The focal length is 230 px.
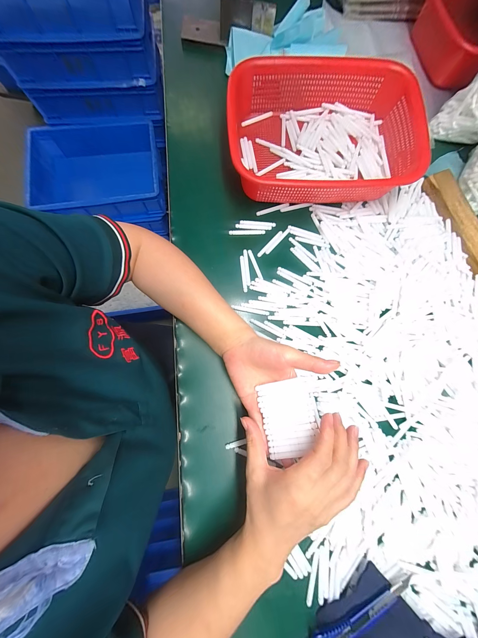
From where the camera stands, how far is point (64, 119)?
30.35 inches

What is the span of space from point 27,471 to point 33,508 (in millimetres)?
24

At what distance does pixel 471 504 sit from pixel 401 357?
20.7 centimetres

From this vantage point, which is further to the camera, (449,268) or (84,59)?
(84,59)

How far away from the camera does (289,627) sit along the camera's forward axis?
285 millimetres

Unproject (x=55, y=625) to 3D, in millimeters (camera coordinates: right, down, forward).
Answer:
(-120, 200, 151)

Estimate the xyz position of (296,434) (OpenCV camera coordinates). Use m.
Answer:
(0.064, 0.129, 0.258)

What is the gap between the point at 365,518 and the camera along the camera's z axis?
303 millimetres

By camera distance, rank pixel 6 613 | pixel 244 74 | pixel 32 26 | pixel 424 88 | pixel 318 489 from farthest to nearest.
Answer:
pixel 32 26
pixel 424 88
pixel 244 74
pixel 318 489
pixel 6 613

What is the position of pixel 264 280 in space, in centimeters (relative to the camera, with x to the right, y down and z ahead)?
(3.9, -5.9, 35.8)

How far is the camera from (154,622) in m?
0.233

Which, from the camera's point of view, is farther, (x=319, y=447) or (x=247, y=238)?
(x=247, y=238)

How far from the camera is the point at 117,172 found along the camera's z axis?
0.914 m

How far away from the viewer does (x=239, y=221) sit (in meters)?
0.375

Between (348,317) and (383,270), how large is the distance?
9.8 centimetres

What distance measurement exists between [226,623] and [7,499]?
242 millimetres

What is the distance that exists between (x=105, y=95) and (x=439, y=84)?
34.98 inches

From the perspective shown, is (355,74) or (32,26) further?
(32,26)

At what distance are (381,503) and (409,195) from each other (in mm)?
481

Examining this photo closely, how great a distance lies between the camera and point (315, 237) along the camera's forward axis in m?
0.380

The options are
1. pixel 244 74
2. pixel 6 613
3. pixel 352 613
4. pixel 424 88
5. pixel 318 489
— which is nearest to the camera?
pixel 6 613

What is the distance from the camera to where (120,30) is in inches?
23.50

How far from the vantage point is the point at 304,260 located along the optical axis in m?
0.372
